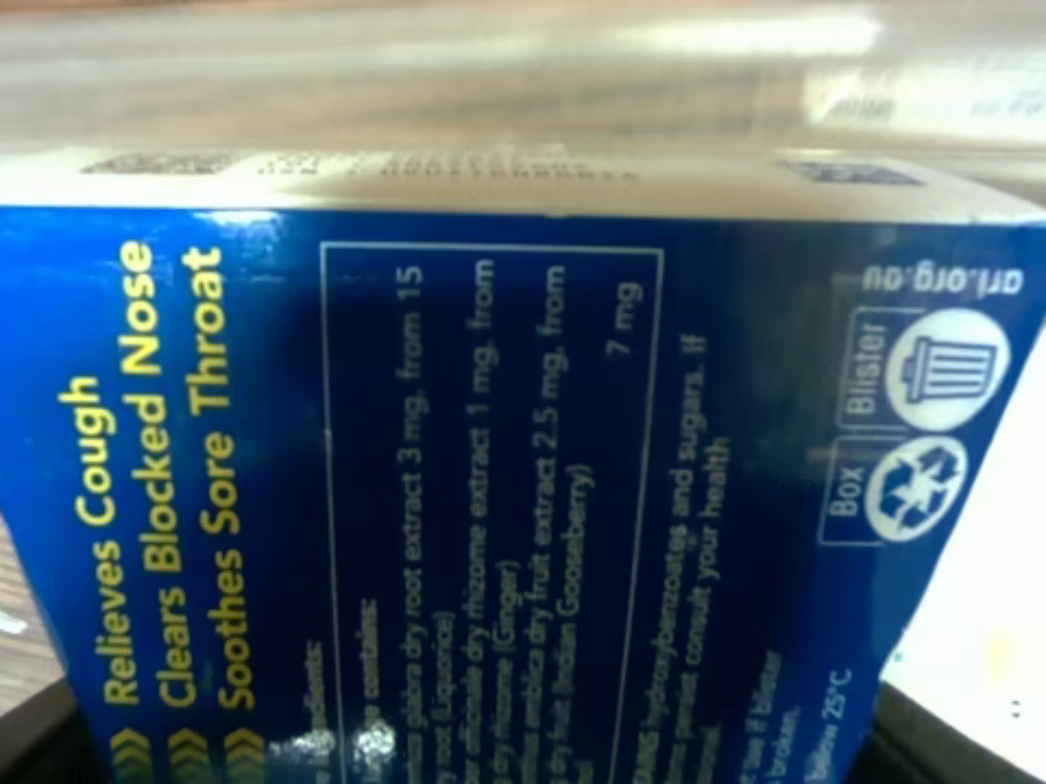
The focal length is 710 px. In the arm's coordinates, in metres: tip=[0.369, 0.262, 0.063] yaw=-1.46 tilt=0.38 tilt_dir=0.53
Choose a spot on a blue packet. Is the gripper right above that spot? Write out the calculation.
Blue packet: at (484, 436)
Spot straight below the gripper: (516, 515)
Gap right in the image ≈ 0.008 m, after correcting for the viewing angle (in raw pixels, the point is left of the landing spot)
Gap up in the image ≈ 0.034 m
Image right, in the arm's axes = (cos(yaw), sin(yaw)) = (cos(-1.46), sin(-1.46)) = (0.111, -0.994)
Image up, in the arm's axes = (-sin(yaw), cos(yaw)) = (0.994, 0.111)
Move = gap right × image right + gap up × image up = 0.008 × (0.111, -0.994) + 0.034 × (0.994, 0.111) = (0.035, -0.004) m
New position = tip + move = (0.369, 0.262) + (0.035, -0.004) = (0.404, 0.258) m
Distance to move = √(0.035² + (-0.004)²) = 0.035 m
Lined up (within 0.02 m)? 0.035 ≥ 0.02, so no
